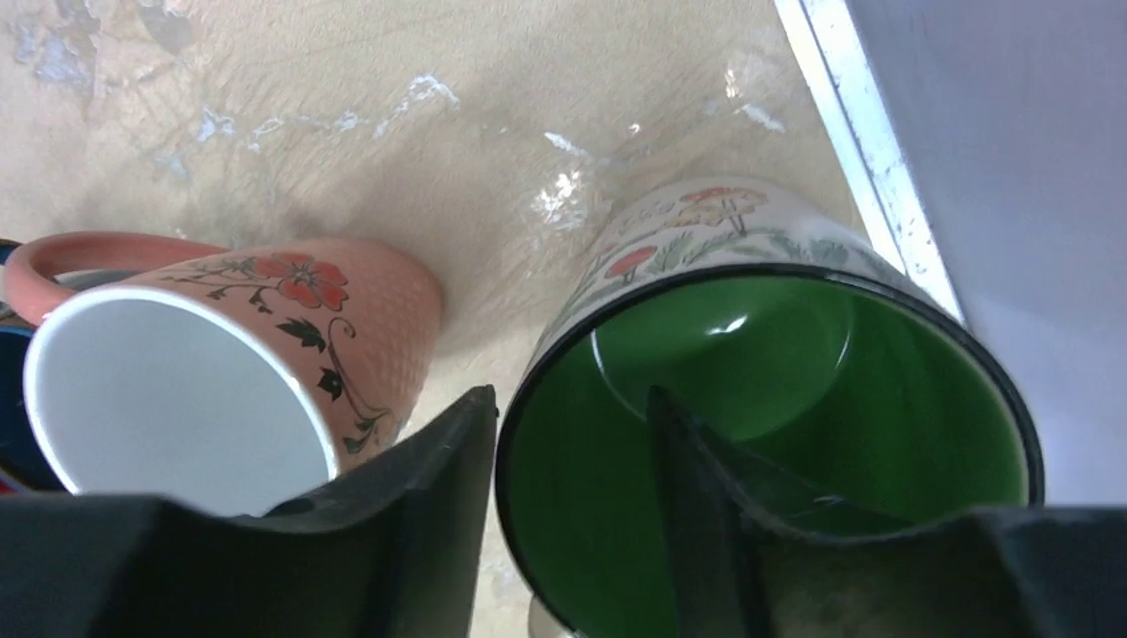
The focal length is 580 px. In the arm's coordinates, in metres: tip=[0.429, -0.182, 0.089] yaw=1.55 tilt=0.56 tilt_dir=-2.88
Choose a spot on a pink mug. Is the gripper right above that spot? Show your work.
Pink mug: at (225, 372)
Spot straight below the gripper: (600, 347)
Offset right in the image ≈ -0.117 m
Offset up in the image ≈ 0.001 m
Image right, in the arm's axes = (cos(yaw), sin(yaw)) = (cos(1.55), sin(1.55)) = (0.021, 1.000)
Image up, in the arm's axes = (-sin(yaw), cos(yaw)) = (-1.000, 0.021)
Move = offset right · image right + offset up · image up = -0.117 · (0.021, 1.000) + 0.001 · (-1.000, 0.021) = (-0.003, -0.117) m
New position = tip + move = (0.429, -0.182) + (-0.003, -0.117) = (0.426, -0.299) m
Distance to move = √((-0.003)² + (-0.117)²) = 0.117 m
Lined up (within 0.02 m)? 0.117 ≥ 0.02, so no
